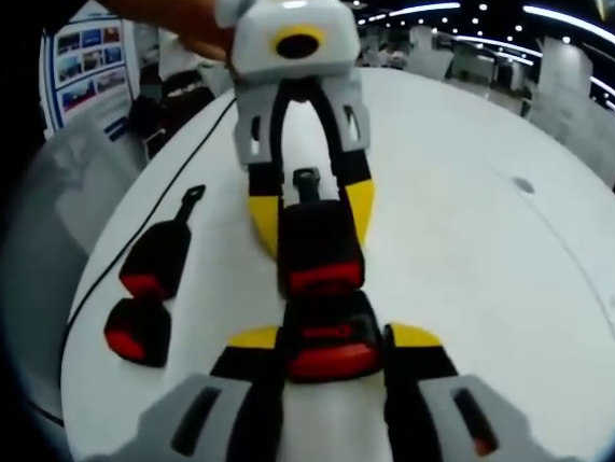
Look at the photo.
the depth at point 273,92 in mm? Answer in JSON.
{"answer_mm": 128}
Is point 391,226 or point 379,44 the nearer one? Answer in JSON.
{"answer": "point 391,226"}
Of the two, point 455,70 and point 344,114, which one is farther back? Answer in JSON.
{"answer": "point 455,70"}
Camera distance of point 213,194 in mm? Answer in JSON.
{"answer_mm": 245}
